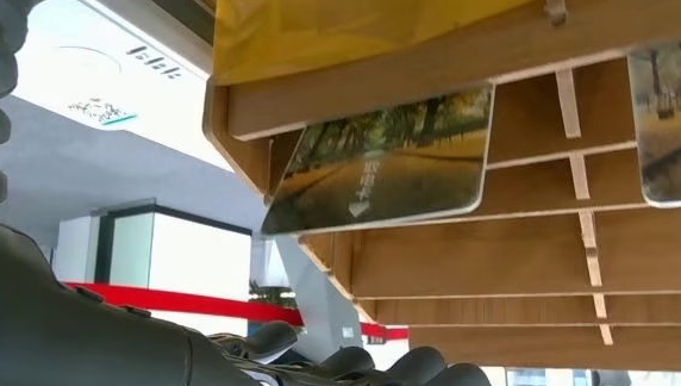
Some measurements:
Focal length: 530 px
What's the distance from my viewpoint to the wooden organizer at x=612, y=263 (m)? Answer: 0.187
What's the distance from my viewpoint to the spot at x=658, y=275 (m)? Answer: 0.179
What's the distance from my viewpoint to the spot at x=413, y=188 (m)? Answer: 0.116
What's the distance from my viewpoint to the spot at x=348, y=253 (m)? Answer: 0.234
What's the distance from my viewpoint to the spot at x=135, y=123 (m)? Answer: 0.249
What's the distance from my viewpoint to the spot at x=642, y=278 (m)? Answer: 0.181
